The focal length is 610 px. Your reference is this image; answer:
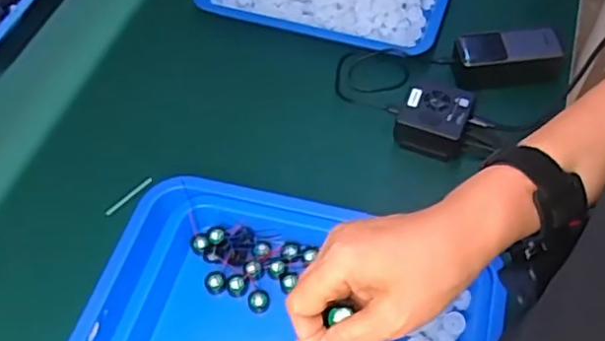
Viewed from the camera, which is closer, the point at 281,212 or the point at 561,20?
the point at 281,212

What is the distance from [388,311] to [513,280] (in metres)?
0.102

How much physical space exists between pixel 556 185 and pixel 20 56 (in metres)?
0.721

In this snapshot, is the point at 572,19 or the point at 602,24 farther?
the point at 602,24

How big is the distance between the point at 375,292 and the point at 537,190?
0.113 meters

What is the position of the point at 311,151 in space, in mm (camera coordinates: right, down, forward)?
(14, -27, 873)

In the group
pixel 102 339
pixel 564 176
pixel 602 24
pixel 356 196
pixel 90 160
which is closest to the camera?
pixel 564 176

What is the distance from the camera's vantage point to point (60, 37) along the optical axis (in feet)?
2.861

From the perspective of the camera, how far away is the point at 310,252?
634mm

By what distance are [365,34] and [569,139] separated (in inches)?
18.11

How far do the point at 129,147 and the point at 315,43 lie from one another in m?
0.307

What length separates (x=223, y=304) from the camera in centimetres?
62.1

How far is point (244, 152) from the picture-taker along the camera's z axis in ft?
3.149

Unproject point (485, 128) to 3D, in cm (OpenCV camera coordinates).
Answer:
(21.3, -4.9, 69.6)

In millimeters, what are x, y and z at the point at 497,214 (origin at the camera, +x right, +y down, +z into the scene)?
(112, 25, 343)

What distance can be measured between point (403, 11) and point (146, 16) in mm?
400

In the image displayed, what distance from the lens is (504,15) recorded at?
827mm

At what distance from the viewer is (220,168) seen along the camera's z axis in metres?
0.939

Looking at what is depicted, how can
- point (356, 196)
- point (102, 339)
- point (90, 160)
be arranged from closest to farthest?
point (102, 339), point (356, 196), point (90, 160)

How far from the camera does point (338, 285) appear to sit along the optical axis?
345mm

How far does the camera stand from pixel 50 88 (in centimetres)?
85.6

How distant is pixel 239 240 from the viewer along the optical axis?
636mm

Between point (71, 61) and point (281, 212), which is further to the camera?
point (71, 61)
